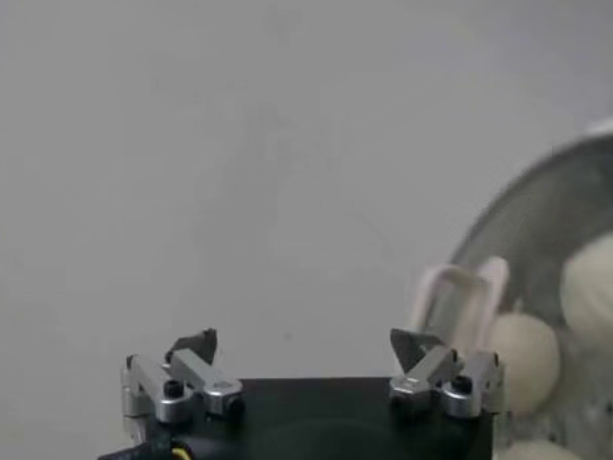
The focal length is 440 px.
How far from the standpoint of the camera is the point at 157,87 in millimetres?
554

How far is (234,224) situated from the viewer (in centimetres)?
54.9

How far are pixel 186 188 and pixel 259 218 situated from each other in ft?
0.330

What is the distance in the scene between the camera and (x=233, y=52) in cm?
56.6

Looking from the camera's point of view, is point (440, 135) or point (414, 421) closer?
point (414, 421)

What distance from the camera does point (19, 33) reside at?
1.777 feet

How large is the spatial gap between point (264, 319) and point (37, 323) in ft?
0.927

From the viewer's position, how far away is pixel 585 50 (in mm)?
618

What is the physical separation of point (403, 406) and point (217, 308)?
413 mm

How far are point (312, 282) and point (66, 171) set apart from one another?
1.126ft

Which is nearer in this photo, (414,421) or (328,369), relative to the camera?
(414,421)

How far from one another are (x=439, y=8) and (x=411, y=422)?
23.45 inches

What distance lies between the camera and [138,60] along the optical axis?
555 millimetres

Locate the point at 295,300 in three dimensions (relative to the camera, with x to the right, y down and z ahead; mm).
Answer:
(-15, 90, 550)

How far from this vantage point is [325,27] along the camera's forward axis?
0.580 metres

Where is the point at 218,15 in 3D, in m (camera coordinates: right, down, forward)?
(-0.117, -0.283, 0.568)

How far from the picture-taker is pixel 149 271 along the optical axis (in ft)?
1.754

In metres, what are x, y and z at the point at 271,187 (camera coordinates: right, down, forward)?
(-0.046, -0.055, 0.557)

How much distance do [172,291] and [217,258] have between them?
2.74 inches

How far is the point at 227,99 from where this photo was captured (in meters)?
0.561
